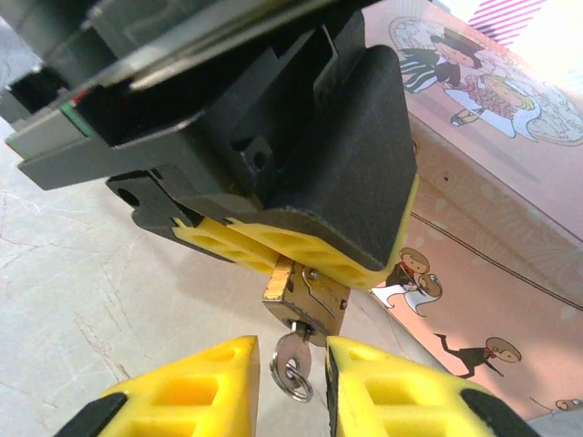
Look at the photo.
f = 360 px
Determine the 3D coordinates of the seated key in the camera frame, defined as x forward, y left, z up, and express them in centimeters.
(9.9, -0.1, -3.6)

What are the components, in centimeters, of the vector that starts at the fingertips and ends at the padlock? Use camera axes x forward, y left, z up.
(0.4, -0.1, 1.4)

